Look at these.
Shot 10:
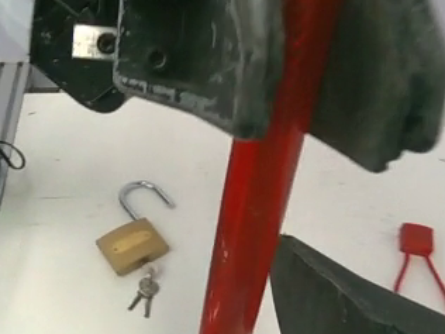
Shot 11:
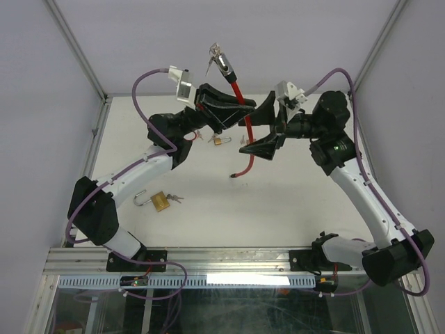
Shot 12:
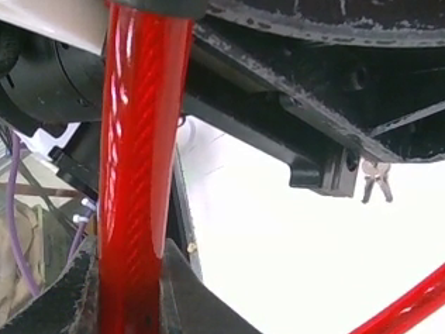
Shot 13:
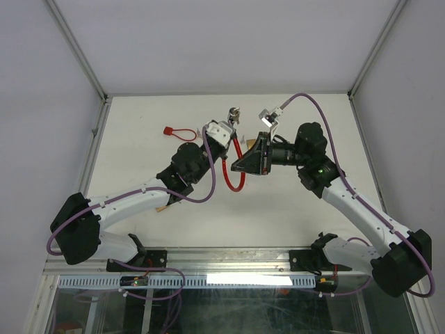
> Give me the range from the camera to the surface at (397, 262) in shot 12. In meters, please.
0.430 m
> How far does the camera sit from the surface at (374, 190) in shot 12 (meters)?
0.472 m
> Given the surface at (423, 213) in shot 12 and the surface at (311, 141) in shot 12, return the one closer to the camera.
The surface at (311, 141) in shot 12
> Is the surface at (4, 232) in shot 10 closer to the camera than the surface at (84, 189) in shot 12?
Nope
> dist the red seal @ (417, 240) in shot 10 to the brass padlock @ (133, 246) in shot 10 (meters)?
0.317 m
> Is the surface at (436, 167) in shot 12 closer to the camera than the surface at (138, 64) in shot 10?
Nope
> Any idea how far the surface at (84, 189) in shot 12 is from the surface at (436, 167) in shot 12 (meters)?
0.304 m
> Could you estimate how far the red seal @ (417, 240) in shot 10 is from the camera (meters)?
0.646 m
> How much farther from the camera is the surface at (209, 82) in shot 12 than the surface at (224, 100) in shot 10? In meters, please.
0.054 m
